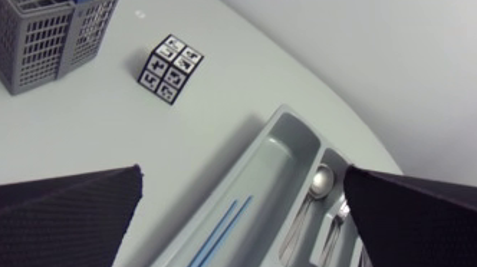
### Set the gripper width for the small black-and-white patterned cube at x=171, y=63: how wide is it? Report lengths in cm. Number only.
5.9

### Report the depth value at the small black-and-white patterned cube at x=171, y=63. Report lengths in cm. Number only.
41.0

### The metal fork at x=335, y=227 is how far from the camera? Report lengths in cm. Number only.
43.5

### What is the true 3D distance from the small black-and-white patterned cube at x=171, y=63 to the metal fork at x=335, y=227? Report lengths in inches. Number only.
12.8

